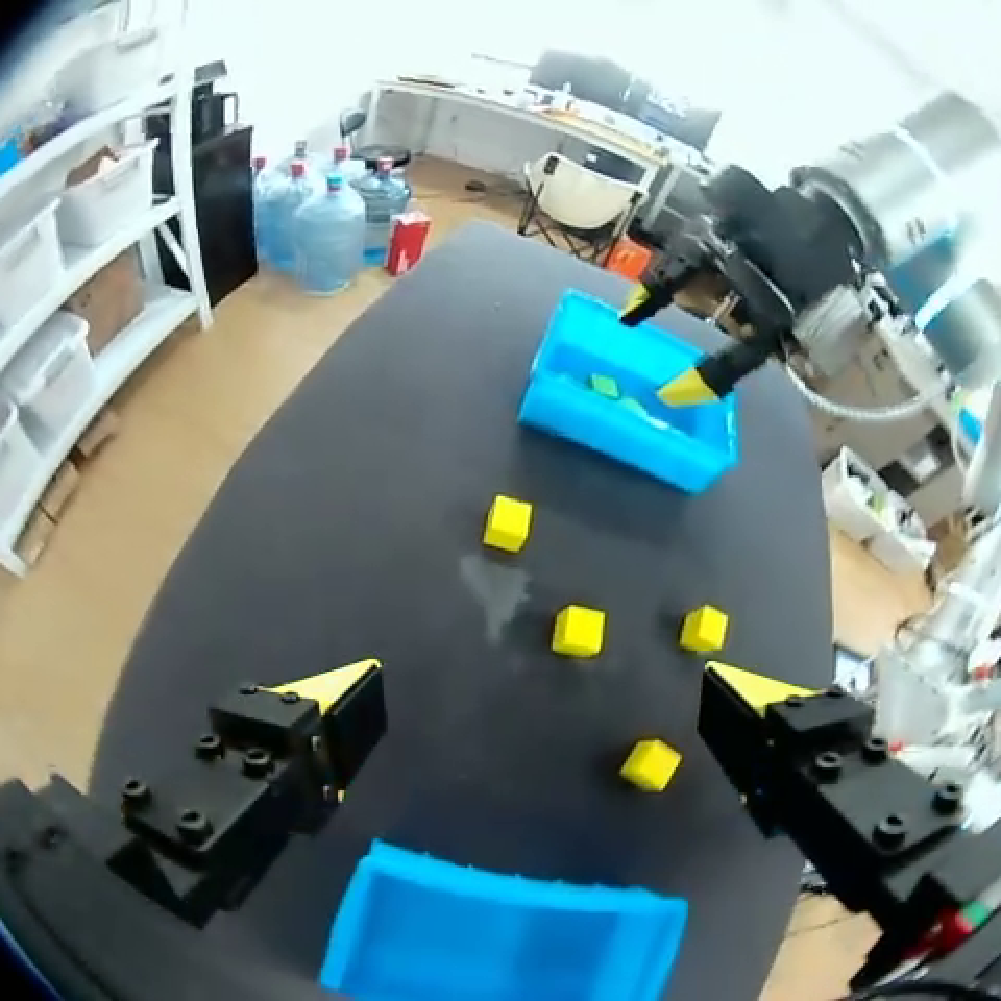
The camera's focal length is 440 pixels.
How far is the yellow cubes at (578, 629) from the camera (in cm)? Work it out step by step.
Real size ≈ 4.2 cm
Edge pixels: (578, 605), (578, 657)
Apparent size = 657 − 605 = 52 px
Depth = focal length × real size ÷ apparent size = 440 × 4.2 ÷ 52 = 35.5 cm
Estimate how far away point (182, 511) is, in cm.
87.5
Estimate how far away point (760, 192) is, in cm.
19.2
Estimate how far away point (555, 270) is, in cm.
62.5
